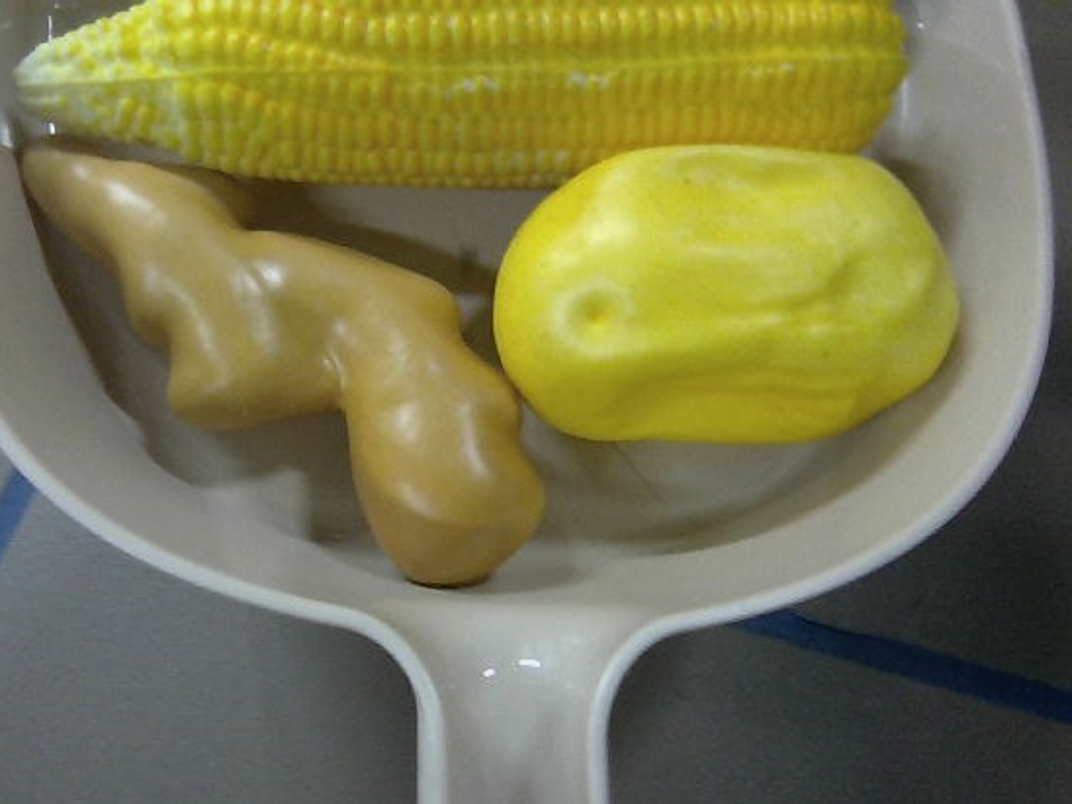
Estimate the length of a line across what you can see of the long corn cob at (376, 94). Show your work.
Physical span: about 18.0 cm
Opposite edges: (20, 94), (893, 94)
Span in pixels = 893 - 20 = 873 px
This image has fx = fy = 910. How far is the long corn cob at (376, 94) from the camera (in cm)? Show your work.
Distance = focal length * physical span / span in pixels = 910 * 18.0 / 873 = 18.8 cm
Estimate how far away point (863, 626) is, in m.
0.257
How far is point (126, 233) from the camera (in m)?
0.185
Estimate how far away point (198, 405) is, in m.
0.184
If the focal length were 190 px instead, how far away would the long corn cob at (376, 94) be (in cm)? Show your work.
Distance = focal length * physical span / span in pixels = 190 * 18.0 / 873 = 3.9 cm
